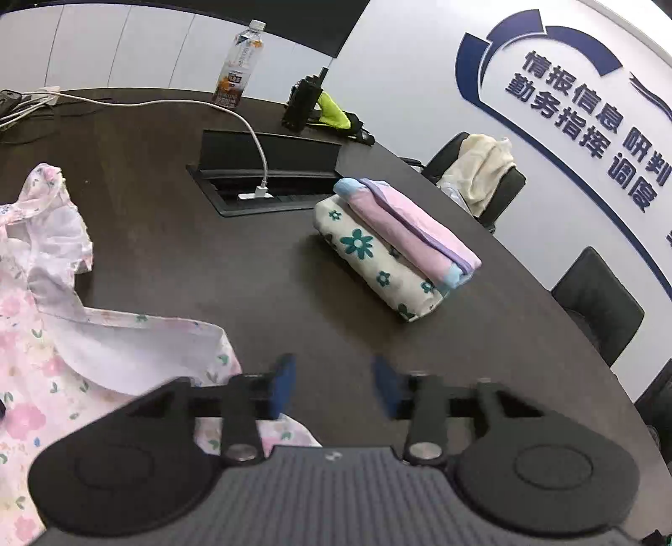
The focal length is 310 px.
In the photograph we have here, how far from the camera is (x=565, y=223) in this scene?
1.77 m

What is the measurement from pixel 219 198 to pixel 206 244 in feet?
0.27

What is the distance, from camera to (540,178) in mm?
1819

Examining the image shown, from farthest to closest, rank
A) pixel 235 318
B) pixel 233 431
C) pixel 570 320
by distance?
pixel 570 320
pixel 235 318
pixel 233 431

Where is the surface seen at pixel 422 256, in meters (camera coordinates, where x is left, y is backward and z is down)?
(-0.082, -0.287, -0.027)

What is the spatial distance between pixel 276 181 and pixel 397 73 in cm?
259.9

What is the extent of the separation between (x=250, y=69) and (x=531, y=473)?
0.71 m

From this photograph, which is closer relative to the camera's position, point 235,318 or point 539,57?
point 235,318

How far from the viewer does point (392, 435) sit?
0.701 feet

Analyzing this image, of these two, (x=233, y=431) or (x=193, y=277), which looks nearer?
(x=233, y=431)

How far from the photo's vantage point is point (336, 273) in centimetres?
32.7

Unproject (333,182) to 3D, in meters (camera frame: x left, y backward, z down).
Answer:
(0.004, -0.510, -0.173)

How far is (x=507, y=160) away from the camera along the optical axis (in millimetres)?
1355

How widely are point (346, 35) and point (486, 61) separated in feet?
3.71

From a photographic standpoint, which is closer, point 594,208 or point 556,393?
point 556,393

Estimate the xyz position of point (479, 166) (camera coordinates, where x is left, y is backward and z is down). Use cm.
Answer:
(-73.1, -139.3, -60.2)

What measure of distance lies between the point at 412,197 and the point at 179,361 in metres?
0.61

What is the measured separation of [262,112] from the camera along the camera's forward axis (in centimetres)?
65.3

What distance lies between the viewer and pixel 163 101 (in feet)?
1.56

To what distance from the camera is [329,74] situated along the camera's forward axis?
7.048ft

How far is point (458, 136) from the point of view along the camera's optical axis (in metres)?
1.52

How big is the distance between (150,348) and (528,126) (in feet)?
8.27

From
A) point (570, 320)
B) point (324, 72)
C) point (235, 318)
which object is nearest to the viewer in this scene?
point (235, 318)
